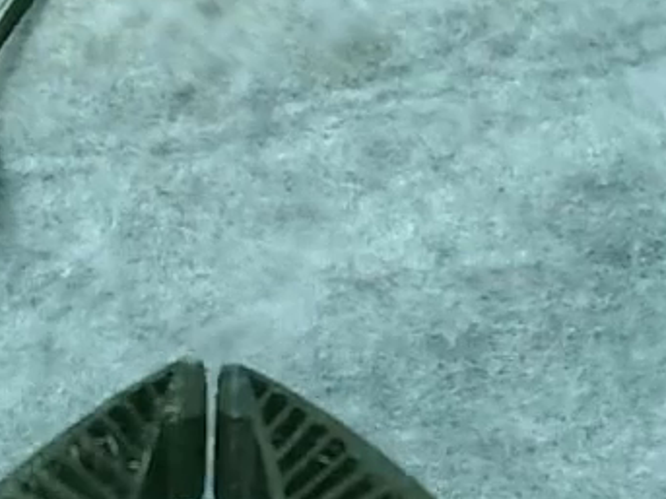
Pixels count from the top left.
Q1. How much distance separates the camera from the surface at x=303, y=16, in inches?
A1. Somewhere near 7.9in.

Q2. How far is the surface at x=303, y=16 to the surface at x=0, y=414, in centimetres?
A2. 11.4cm

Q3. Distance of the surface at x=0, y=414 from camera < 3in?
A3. no

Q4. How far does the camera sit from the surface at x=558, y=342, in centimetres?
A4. Around 19.2cm.

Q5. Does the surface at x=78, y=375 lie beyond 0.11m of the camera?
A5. yes

